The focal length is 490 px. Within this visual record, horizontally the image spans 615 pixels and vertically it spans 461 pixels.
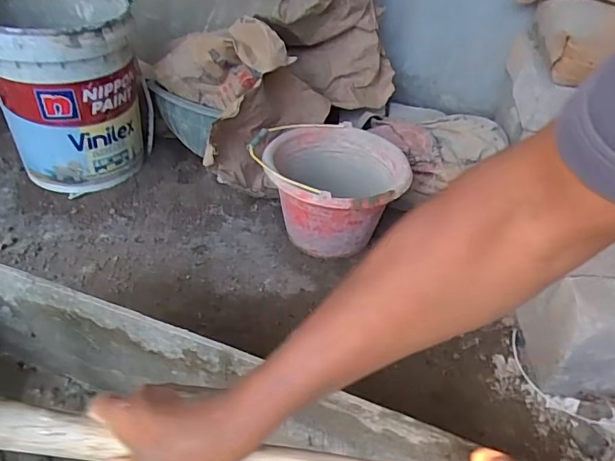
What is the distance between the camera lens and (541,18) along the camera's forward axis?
1187mm

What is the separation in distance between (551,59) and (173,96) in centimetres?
84.0

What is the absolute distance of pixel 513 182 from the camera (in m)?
0.29

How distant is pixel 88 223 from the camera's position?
1.07 meters

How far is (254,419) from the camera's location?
1.117ft

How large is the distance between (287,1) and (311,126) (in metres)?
0.26

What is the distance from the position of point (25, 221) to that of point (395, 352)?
989mm

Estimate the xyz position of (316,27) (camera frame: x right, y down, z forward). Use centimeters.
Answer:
(2.1, -46.7, 112.2)

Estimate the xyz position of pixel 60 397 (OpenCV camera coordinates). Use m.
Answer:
(-0.339, 0.229, 0.671)

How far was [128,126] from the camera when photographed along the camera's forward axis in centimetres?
109.0

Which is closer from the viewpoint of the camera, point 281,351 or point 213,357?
point 281,351

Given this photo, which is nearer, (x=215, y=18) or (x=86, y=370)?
(x=86, y=370)

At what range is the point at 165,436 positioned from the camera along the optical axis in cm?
34.4

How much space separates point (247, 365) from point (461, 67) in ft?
3.91

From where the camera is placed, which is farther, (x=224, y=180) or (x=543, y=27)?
(x=543, y=27)

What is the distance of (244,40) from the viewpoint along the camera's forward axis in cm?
100.3

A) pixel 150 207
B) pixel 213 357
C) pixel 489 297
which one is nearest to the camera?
pixel 489 297

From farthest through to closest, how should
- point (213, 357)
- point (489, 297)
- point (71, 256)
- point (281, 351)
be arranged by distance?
point (71, 256), point (213, 357), point (281, 351), point (489, 297)

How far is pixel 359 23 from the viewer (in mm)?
1188

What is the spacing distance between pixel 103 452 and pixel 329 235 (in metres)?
0.65

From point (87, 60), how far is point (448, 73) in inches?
38.48

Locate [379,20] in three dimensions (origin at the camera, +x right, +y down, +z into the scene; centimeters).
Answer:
(18.3, -52.9, 123.3)

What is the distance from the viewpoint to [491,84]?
1.43m
